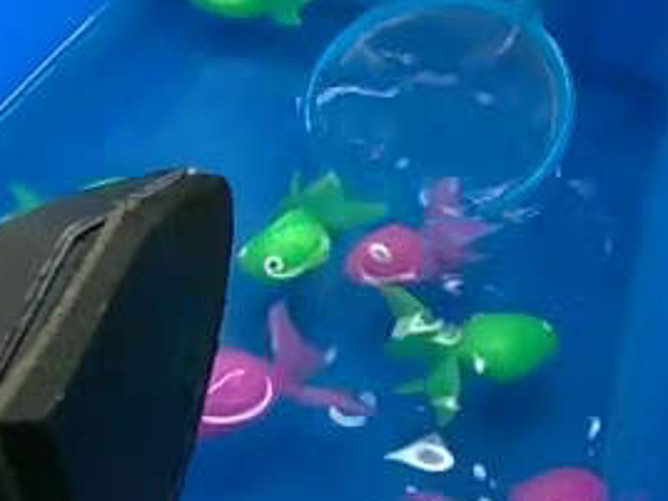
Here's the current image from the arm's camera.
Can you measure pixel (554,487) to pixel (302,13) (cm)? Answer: Around 18.6 cm
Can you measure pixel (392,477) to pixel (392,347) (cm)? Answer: Around 3.2 cm
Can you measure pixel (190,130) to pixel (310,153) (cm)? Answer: Around 3.5 cm
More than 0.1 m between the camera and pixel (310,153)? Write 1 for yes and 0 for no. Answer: 1
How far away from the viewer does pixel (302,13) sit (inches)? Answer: Around 12.6 in
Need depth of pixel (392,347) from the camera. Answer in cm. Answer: Around 21.8 cm
